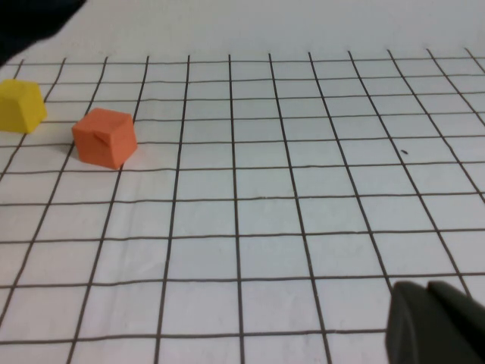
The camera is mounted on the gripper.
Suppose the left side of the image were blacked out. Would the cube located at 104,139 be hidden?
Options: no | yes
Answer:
yes
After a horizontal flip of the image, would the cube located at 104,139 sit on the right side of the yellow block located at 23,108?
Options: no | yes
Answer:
no
